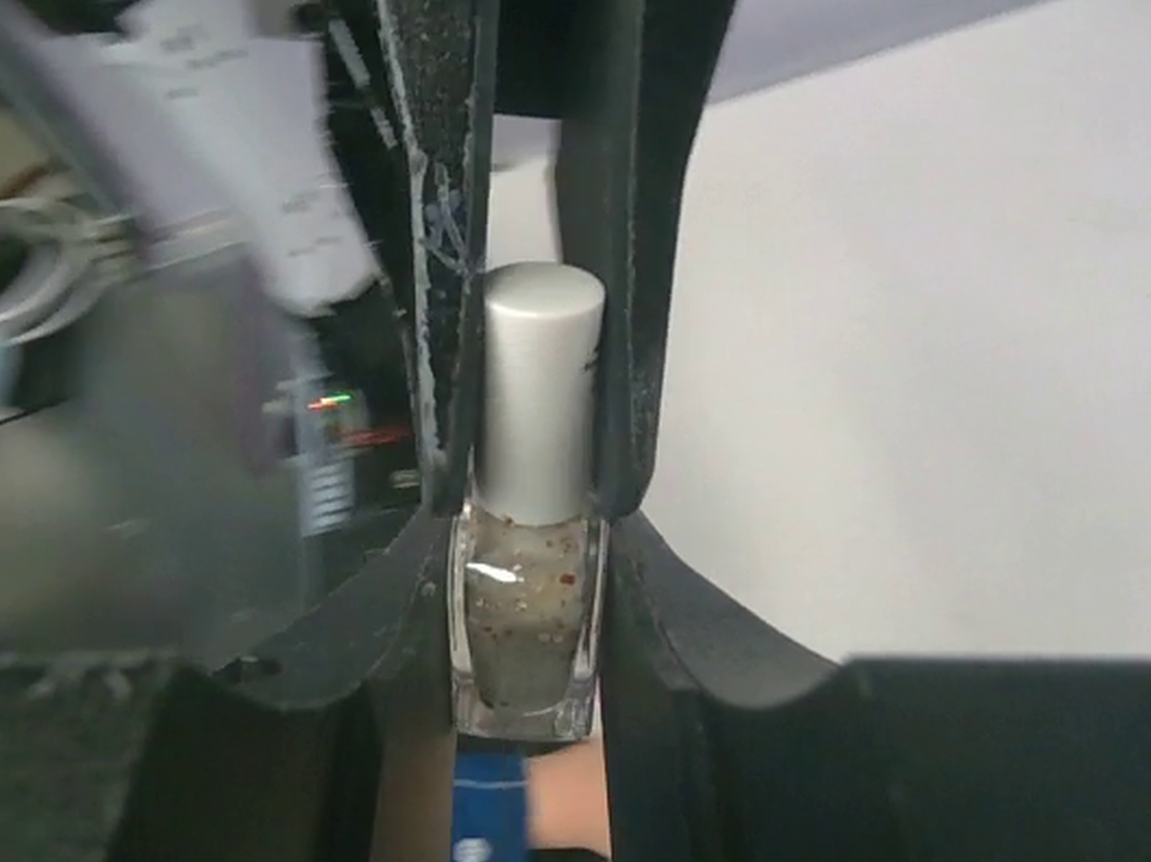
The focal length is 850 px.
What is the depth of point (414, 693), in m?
0.085
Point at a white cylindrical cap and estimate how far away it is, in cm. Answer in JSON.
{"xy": [545, 310], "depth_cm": 9.4}
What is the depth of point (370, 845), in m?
0.067
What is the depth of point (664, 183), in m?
0.097
